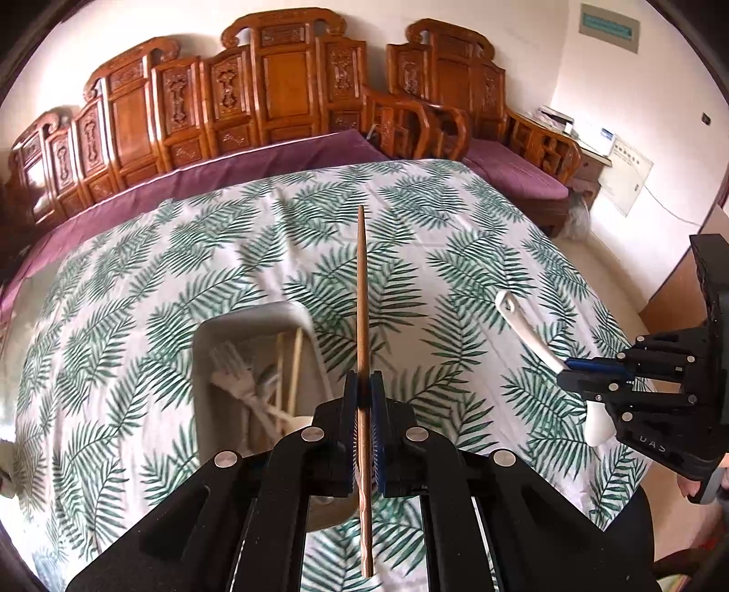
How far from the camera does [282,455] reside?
0.070 metres

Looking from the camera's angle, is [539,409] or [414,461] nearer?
[414,461]

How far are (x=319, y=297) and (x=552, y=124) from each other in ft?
5.741

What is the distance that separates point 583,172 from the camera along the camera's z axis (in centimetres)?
103.3

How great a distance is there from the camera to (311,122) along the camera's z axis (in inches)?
38.64

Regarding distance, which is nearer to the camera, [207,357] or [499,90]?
[207,357]

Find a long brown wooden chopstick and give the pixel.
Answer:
(361, 291)

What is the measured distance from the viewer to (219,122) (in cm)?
84.1

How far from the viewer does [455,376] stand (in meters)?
0.287

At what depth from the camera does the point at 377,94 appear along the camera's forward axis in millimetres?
849

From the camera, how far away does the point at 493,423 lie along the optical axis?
25.4cm

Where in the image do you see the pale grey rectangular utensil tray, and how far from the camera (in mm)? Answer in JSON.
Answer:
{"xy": [203, 364], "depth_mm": 240}

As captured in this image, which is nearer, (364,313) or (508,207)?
(364,313)

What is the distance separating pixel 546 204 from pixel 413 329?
1.036 m

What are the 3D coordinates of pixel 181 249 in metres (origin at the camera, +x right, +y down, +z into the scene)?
(-0.307, -0.102, 0.392)

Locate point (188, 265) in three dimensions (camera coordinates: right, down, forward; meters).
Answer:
(-0.271, -0.069, 0.370)

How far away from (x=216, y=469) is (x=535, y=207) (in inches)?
47.83

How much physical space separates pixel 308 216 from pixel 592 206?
181.6 centimetres

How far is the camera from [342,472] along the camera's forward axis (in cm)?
7.0
